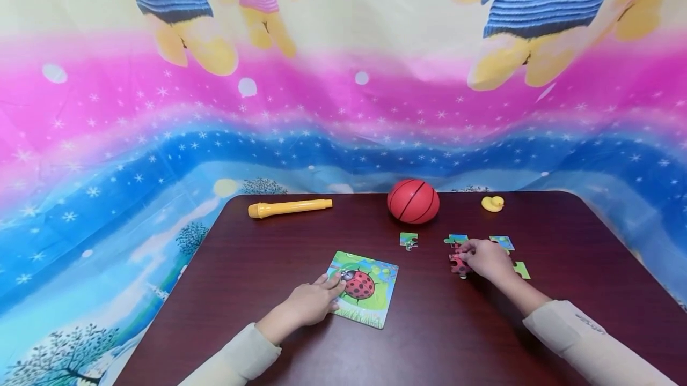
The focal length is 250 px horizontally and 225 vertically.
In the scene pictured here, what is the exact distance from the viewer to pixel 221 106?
553 mm

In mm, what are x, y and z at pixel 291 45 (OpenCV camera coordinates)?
(-86, -292, 447)

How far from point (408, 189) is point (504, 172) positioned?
298 mm

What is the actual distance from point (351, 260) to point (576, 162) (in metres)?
0.607

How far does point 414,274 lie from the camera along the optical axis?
0.543m

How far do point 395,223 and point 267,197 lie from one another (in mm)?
412

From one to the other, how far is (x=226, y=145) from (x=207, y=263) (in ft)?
1.085

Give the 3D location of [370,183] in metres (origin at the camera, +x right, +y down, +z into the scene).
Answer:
(0.089, -0.030, 0.720)

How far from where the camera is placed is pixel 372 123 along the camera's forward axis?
55.3 centimetres

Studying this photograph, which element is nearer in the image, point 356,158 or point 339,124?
point 339,124

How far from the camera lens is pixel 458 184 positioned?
2.377 ft

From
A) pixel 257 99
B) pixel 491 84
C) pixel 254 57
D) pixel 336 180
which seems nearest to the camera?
pixel 491 84

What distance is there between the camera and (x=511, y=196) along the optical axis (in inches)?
30.35

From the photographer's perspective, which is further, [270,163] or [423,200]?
[270,163]

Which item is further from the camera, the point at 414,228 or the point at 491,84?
the point at 414,228

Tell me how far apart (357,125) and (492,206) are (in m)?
0.428

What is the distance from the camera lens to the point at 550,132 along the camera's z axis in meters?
0.590

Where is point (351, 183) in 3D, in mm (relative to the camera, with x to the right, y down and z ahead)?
(35, -31, 719)

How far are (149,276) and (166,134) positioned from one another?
1.147 ft

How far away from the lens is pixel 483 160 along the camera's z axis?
650mm

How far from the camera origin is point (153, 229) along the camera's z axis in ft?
1.804

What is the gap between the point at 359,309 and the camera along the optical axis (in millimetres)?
495

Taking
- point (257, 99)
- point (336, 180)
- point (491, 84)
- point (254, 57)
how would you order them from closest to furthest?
point (491, 84) < point (254, 57) < point (257, 99) < point (336, 180)
